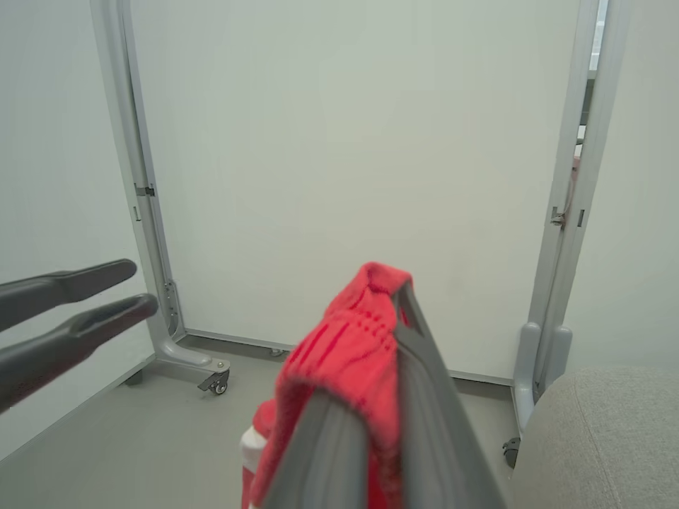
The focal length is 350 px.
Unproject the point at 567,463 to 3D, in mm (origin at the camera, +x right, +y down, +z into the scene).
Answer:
(243, 224, 343)

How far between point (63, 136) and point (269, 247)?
0.458 m

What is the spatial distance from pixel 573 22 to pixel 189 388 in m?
1.175

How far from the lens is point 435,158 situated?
2.317ft

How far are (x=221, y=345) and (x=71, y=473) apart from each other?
0.447 meters

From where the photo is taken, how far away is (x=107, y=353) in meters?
0.821

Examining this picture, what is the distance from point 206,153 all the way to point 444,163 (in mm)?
570

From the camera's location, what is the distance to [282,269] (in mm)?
905

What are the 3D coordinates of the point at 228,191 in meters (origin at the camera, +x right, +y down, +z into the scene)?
(-0.274, -0.155, 0.884)

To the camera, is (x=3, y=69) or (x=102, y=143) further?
(x=102, y=143)

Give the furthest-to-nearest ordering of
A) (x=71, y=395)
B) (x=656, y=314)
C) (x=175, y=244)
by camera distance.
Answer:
1. (x=175, y=244)
2. (x=71, y=395)
3. (x=656, y=314)

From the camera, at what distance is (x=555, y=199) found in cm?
65.6

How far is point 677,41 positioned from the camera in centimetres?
51.4

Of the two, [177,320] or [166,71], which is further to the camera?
[177,320]

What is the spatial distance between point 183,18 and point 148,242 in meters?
0.527

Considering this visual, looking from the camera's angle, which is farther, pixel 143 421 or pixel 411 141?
pixel 143 421

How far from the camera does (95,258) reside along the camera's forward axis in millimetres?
773

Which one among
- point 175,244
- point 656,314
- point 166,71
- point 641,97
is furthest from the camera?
point 175,244

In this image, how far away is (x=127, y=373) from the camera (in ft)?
2.877

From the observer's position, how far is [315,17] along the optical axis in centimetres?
69.6

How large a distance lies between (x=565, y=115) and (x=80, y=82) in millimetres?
942

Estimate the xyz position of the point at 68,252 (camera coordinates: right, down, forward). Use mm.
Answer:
(-536, -5, 722)

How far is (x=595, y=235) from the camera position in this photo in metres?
0.645
